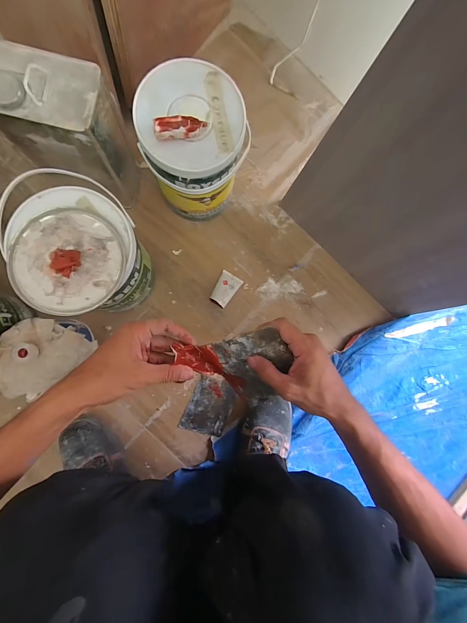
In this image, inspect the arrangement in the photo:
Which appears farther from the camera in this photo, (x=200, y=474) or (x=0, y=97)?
(x=200, y=474)

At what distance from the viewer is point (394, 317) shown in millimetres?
662

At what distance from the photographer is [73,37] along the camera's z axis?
477 millimetres

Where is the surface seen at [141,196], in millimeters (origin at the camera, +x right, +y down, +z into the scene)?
(-210, -264, 630)

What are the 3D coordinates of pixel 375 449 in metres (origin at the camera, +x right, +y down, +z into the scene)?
(0.160, 0.155, 0.309)

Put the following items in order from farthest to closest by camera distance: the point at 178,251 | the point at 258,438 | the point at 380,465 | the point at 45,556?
the point at 178,251
the point at 258,438
the point at 380,465
the point at 45,556

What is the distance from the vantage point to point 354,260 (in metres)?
0.614

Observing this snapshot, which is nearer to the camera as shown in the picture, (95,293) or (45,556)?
(45,556)

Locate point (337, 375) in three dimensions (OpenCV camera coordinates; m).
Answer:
(0.125, 0.077, 0.331)

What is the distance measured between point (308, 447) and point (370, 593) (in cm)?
49.3

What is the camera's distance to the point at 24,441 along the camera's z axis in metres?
0.258

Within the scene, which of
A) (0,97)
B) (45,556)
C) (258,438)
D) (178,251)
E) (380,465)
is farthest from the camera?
(178,251)

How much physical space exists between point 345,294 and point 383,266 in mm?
111

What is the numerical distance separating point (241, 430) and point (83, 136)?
587 mm

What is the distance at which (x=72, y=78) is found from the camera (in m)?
0.391

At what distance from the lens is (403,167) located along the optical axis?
428mm

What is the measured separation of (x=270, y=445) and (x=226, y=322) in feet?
0.888

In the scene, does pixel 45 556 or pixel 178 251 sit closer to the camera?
pixel 45 556

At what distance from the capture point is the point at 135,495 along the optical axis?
0.223 m

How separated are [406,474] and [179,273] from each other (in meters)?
0.516

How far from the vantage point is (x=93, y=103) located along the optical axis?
38.7 cm

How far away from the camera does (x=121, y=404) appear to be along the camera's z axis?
1.930 feet

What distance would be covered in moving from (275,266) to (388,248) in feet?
0.757
